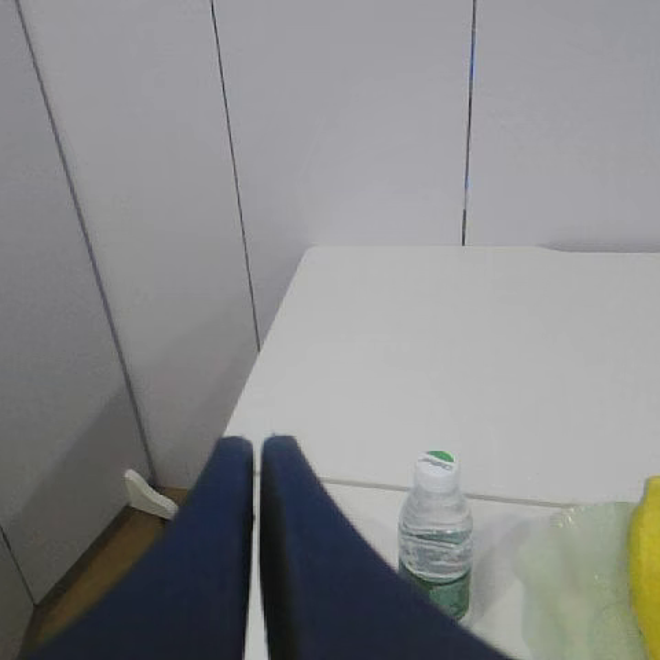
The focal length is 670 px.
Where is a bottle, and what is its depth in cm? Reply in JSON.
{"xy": [436, 525], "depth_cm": 51.5}
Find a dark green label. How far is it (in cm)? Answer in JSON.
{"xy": [448, 597], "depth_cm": 53.7}
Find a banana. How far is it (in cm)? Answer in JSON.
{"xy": [656, 578], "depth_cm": 55.1}
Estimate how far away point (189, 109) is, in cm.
117.7
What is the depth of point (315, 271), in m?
1.18
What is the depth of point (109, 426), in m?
1.55
